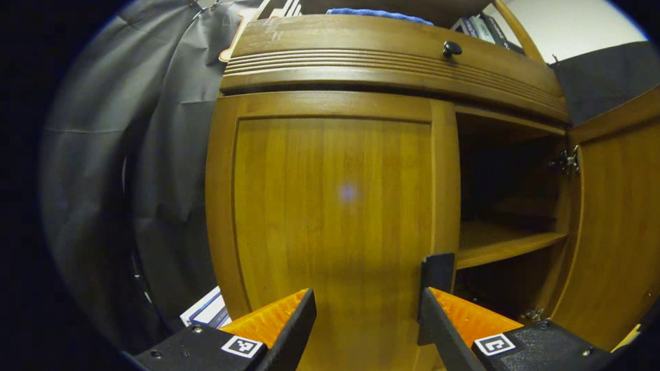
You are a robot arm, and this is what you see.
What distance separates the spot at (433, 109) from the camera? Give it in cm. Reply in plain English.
The spot at (433, 109) has a depth from the camera of 23.0 cm.
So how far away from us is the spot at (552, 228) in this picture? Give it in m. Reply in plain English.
The spot at (552, 228) sits 0.256 m from the camera.
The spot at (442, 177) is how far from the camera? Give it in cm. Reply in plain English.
The depth of the spot at (442, 177) is 22.7 cm.
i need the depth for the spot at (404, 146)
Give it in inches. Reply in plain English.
Measured from the camera, the spot at (404, 146) is 9.0 in away.
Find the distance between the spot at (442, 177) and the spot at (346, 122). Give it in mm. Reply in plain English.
The actual distance between the spot at (442, 177) and the spot at (346, 122) is close to 126 mm.
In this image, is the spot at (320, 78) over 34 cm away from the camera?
no
